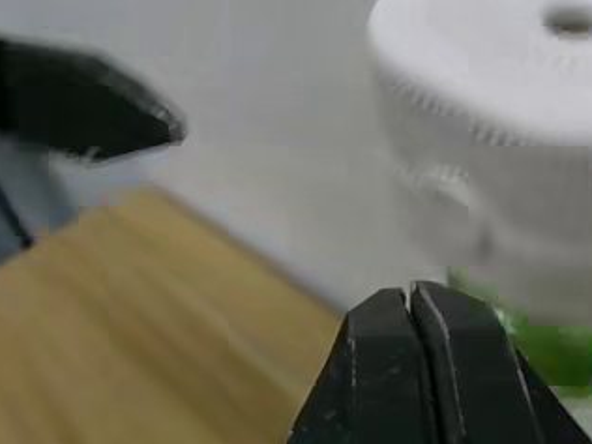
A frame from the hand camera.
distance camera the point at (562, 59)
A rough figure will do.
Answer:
Its depth is about 10 cm.
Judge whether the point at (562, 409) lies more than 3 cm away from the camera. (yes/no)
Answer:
yes
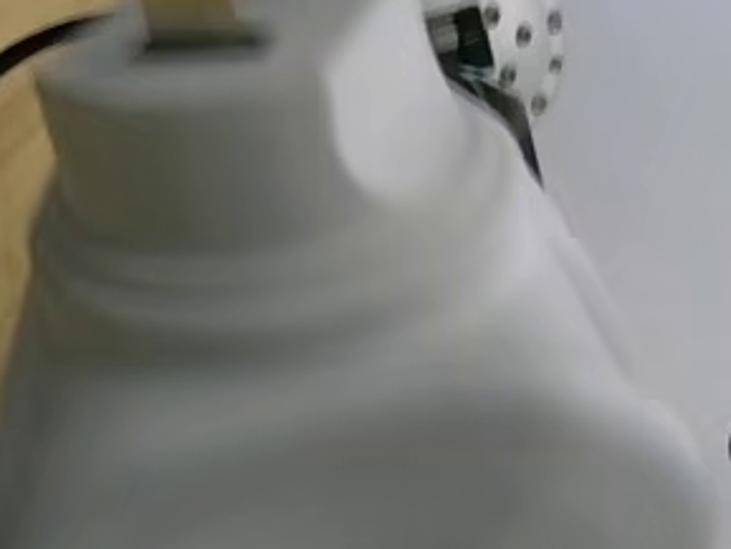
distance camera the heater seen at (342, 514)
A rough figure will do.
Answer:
Its depth is about 6 cm.
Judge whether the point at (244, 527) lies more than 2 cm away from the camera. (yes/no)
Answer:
yes
